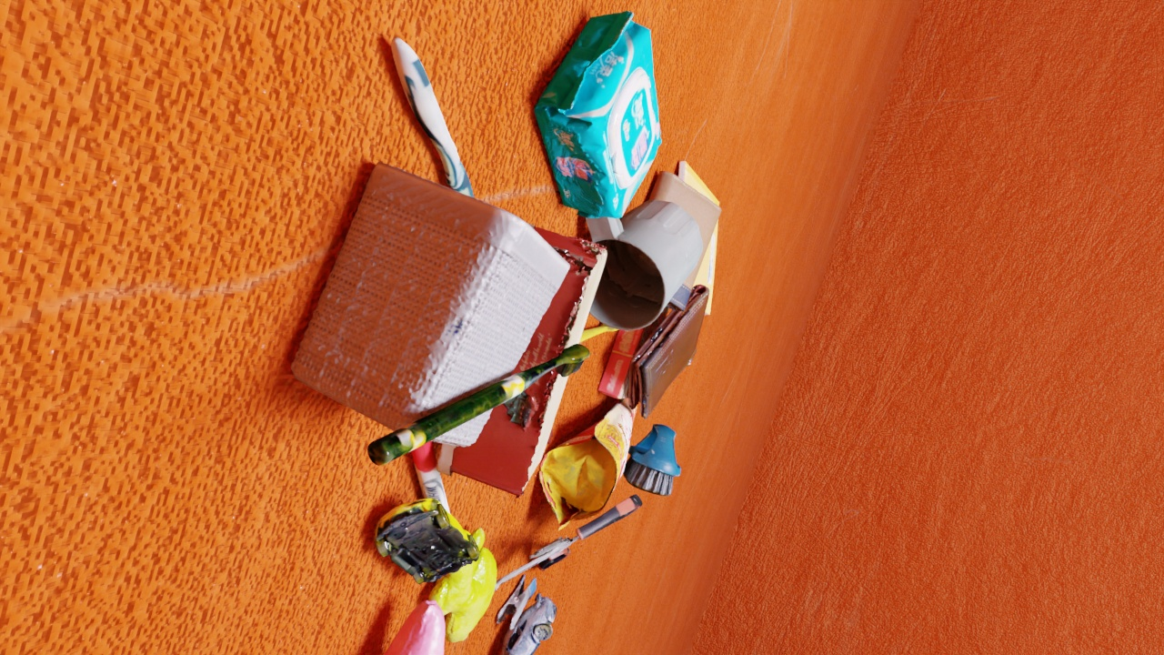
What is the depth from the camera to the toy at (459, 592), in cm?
67.5
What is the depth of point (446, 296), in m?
0.383
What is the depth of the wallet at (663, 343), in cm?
87.8
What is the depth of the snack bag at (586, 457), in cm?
87.1
